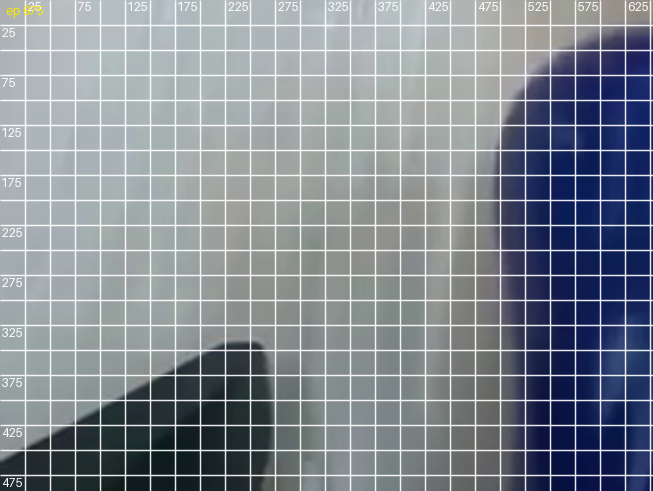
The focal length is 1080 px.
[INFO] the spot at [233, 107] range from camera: 5.2 in
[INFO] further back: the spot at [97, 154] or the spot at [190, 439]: the spot at [97, 154]
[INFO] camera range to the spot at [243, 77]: 5.2 in
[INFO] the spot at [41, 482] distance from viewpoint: 3.2 in
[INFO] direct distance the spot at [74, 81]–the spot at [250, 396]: 2.0 in
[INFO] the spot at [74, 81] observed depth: 5.3 in
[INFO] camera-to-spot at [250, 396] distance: 4.2 in
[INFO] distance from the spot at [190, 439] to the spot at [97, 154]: 2.0 in
